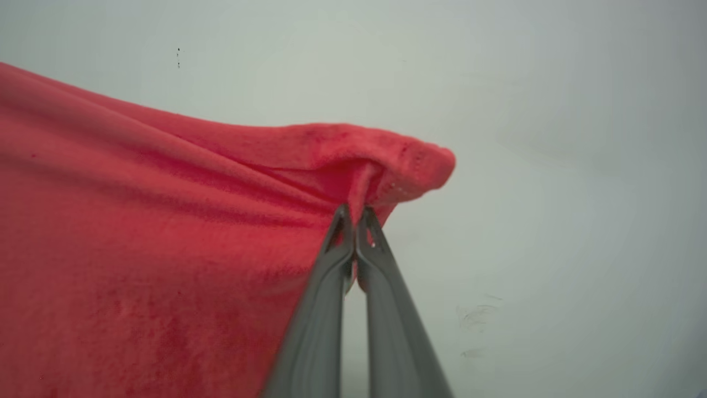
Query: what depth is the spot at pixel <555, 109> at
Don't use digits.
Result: forty-five centimetres
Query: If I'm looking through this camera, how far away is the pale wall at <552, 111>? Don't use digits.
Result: forty-five centimetres
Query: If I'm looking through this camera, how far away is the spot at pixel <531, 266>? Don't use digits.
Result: fifty-one centimetres
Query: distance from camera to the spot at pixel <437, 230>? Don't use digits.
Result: fifty-two centimetres
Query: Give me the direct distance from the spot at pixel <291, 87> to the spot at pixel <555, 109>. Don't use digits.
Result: forty-six centimetres
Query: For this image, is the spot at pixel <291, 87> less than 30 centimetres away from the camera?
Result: nope
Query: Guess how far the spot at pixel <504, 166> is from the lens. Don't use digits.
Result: forty-seven centimetres
